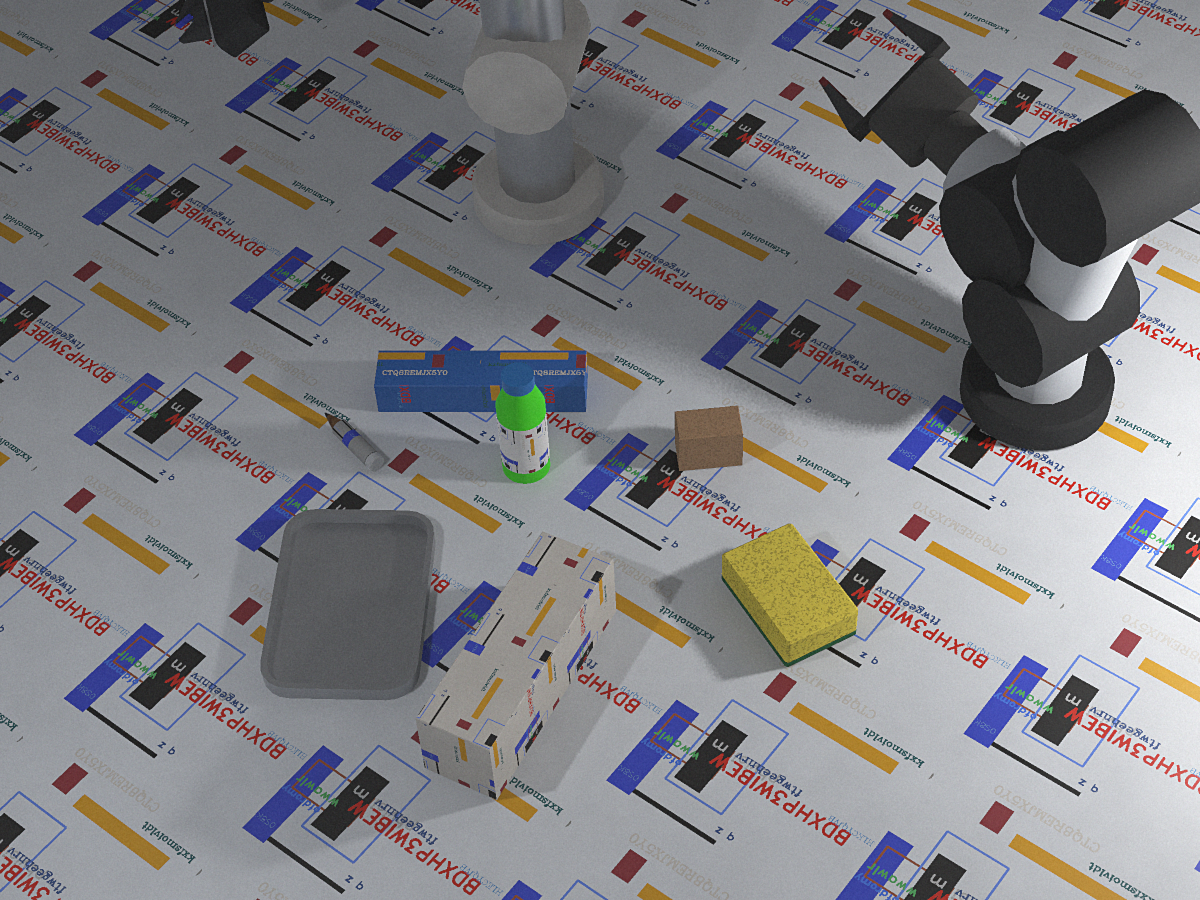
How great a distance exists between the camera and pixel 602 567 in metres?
1.873

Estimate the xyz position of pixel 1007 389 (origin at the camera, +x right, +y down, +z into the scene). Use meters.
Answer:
(0.385, -0.057, 2.040)

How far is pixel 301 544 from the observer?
1.997 m

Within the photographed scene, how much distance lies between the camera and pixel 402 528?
6.577ft

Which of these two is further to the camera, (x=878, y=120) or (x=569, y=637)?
(x=878, y=120)

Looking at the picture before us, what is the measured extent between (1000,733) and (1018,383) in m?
0.337

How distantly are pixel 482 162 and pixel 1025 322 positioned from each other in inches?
25.21

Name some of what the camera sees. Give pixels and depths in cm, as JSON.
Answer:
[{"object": "marker", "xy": [355, 443], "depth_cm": 205.5}, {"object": "sponge", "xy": [789, 594], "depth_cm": 189.8}]

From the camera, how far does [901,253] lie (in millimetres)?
2215

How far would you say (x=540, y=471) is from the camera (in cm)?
203.1

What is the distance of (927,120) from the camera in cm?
200.3

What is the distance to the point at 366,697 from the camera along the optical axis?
1.885 meters

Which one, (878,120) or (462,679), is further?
(878,120)

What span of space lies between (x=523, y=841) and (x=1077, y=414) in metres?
0.664

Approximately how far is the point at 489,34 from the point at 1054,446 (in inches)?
26.29

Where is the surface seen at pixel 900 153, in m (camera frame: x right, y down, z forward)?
(0.280, -0.277, 2.015)

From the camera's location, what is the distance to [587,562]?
187.7cm

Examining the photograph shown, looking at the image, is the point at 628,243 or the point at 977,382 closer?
the point at 977,382
